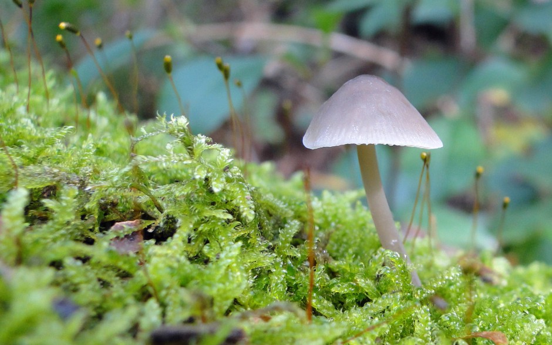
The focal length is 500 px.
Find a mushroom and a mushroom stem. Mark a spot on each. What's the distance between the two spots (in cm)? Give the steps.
Mushroom: pixel (368, 129), depth ≈ 8.6 cm
Mushroom stem: pixel (380, 204), depth ≈ 9.9 cm
Offset across the image ≈ 1.4 cm
Depth offset = 9.9 - 8.6 = 1.3 cm
Distance = √(offset across the image² + depth offset²) = √(1.4² + 1.3²) = 1.9 cm
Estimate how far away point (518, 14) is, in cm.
22.6
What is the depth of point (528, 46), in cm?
33.7
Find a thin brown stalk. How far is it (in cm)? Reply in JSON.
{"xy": [310, 243], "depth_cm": 8.1}
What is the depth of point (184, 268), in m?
0.074
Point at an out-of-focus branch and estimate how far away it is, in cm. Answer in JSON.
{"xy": [300, 38], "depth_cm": 27.2}
